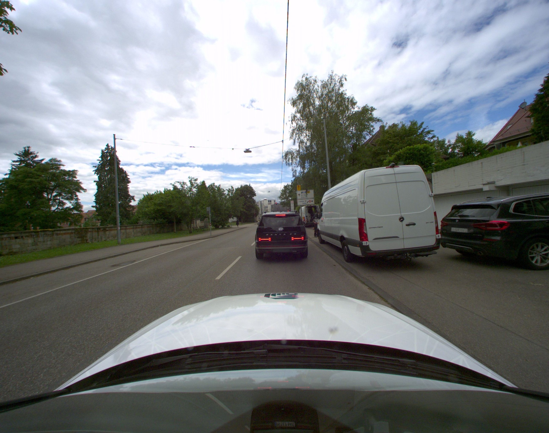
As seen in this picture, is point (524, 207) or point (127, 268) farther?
point (127, 268)

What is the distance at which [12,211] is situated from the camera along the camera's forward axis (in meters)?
36.4

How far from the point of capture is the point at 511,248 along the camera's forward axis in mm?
4498

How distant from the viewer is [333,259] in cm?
703

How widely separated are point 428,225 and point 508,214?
1.60m

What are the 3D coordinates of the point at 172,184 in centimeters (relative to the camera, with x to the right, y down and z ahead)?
(-1174, -333, 2268)

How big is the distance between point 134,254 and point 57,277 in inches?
179

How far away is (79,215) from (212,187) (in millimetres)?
35941

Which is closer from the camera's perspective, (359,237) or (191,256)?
(359,237)

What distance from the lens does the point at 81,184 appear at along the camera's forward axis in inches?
1710

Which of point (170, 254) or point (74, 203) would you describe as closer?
point (170, 254)

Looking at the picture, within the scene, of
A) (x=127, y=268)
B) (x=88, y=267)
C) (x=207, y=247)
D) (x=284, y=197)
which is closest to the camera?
(x=127, y=268)

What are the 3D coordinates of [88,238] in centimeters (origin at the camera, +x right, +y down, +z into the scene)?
(-1523, 184, 1644)

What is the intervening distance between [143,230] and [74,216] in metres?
36.3

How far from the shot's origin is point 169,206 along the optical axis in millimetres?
26928

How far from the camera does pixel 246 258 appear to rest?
7555mm

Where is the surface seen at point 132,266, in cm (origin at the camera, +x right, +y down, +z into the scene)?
(-559, 194, 787)

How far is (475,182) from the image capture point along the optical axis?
381 inches

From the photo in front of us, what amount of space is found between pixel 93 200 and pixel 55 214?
7.38 meters

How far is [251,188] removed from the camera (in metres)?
62.5

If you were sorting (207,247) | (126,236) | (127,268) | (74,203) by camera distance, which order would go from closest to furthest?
(127,268)
(207,247)
(126,236)
(74,203)

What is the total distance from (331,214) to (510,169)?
7.42m

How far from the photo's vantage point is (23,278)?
6.85 m
